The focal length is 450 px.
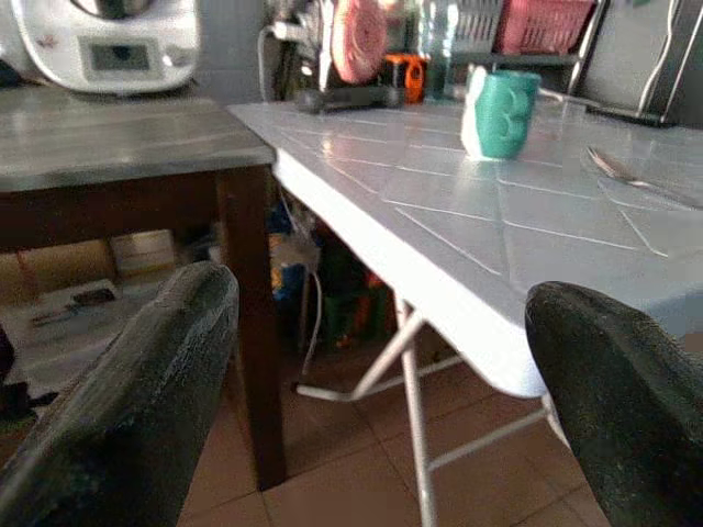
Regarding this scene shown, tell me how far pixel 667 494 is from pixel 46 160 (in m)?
0.574

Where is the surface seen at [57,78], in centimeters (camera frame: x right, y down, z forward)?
(-48.8, -30.1, 71.8)

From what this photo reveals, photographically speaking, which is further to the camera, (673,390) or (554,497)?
(554,497)

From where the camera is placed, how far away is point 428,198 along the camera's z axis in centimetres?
39.8

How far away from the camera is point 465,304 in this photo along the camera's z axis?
263mm

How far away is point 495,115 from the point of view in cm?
47.8

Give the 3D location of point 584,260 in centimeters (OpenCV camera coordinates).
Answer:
(15.6, -0.1, 30.2)

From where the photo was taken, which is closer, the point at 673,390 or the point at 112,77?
the point at 673,390

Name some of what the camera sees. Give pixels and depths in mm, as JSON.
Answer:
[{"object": "cup", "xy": [499, 110], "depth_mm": 475}]

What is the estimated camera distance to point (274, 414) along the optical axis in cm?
79.6

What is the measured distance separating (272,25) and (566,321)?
0.960m

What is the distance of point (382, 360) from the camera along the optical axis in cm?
78.8

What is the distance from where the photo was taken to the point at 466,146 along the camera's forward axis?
0.523m

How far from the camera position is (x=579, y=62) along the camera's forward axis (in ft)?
3.752

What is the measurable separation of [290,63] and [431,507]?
0.921 metres

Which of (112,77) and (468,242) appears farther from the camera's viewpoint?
(112,77)

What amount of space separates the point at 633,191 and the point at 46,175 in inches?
22.88

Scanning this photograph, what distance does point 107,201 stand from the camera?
1.603 ft
